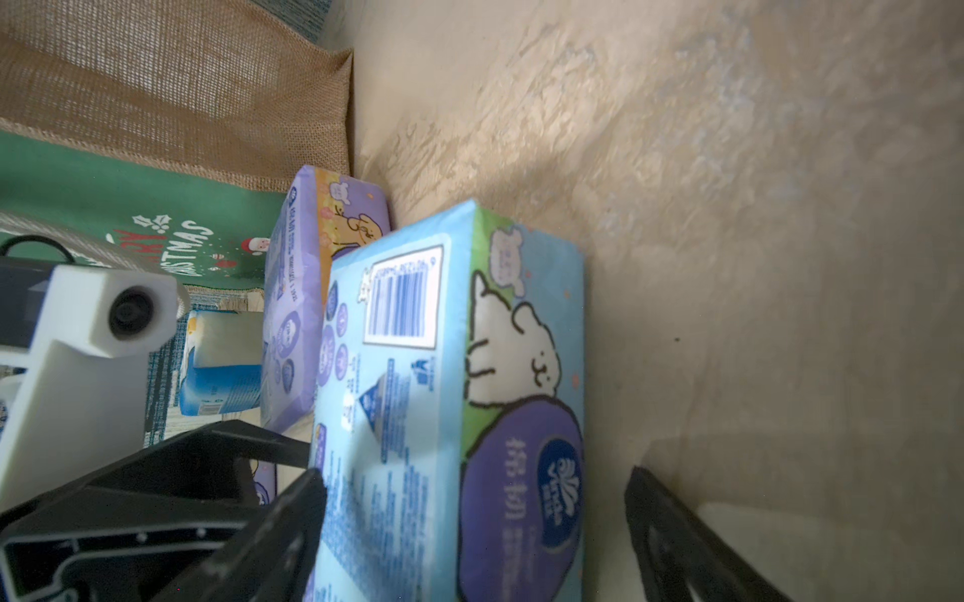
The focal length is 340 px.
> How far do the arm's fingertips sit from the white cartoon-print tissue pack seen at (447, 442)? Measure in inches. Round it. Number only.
1
